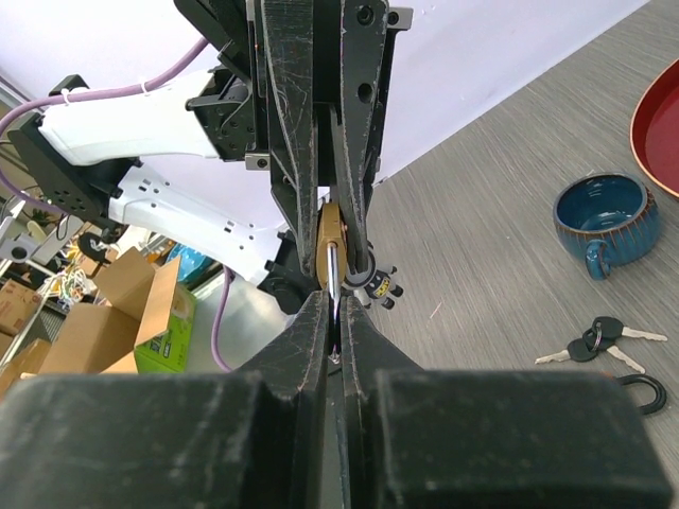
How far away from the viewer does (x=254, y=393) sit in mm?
35

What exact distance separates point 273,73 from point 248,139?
0.145m

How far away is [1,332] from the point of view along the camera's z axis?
326.5 centimetres

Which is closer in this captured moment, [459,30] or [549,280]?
[549,280]

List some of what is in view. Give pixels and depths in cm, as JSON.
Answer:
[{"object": "shackle", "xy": [333, 278], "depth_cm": 15.8}, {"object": "small figure charm", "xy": [380, 288], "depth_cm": 22.6}]

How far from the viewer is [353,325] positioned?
0.108m

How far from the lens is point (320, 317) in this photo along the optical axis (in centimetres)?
11.4

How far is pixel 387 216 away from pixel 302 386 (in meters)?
0.630

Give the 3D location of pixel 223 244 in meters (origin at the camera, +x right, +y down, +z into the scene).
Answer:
(-0.141, -0.011, 0.496)

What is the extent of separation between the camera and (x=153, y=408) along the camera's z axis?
32 mm

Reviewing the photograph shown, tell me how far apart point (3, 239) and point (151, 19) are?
0.451 m

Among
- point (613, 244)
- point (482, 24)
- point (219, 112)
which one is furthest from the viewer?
point (482, 24)

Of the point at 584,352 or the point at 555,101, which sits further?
the point at 555,101

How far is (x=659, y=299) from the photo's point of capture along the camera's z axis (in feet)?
1.195

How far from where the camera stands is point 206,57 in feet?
2.155

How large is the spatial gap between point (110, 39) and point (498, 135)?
0.611m

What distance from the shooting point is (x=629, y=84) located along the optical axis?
52.6cm

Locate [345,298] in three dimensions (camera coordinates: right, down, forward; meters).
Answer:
(0.001, 0.014, 0.134)
